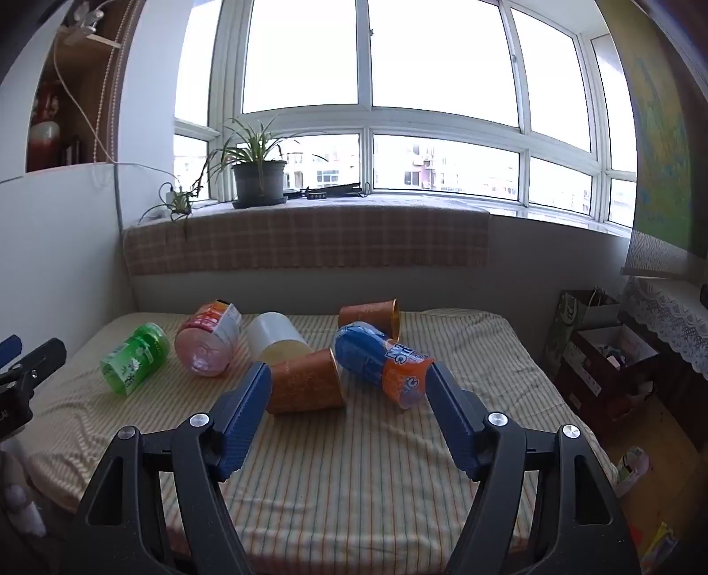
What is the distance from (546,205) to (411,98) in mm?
993

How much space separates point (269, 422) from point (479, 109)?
159.5 cm

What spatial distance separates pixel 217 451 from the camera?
6.3cm

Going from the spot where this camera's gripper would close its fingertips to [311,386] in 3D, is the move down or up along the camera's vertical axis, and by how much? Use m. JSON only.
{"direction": "down", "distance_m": 0.055}

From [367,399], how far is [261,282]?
1.282 ft

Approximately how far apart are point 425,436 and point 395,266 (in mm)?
394

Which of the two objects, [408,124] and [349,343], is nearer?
[349,343]

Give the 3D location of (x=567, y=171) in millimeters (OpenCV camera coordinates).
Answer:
(1364, -769, 1159)

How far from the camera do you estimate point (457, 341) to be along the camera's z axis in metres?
0.397

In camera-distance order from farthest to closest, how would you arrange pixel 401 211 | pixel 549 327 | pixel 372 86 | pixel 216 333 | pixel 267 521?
pixel 372 86, pixel 549 327, pixel 401 211, pixel 216 333, pixel 267 521

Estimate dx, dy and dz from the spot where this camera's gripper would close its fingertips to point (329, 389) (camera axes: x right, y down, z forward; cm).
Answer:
(-2.0, 5.8, 12.8)

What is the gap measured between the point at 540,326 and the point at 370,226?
1.903 ft

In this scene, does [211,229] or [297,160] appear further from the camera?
[297,160]

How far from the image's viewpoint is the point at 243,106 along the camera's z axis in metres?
1.048

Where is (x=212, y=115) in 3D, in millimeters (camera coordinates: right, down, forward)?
(-670, -879, 1003)

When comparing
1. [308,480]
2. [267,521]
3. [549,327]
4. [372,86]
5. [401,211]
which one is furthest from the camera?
[372,86]

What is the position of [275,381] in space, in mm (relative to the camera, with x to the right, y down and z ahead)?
(-74, 88, 261)

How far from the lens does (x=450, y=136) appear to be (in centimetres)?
111.4

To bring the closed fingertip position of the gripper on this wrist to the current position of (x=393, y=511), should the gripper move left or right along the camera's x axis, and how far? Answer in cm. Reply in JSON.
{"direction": "right", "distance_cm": 3.6}

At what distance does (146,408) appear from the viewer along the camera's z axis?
10.11 inches

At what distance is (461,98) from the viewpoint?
3.502 feet

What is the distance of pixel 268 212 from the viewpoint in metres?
0.540

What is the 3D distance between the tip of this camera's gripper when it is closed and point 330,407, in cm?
16.2

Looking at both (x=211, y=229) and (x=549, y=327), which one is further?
(x=549, y=327)

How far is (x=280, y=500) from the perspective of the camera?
180mm

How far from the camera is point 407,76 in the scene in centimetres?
102.7

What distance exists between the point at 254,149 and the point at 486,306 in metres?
0.696
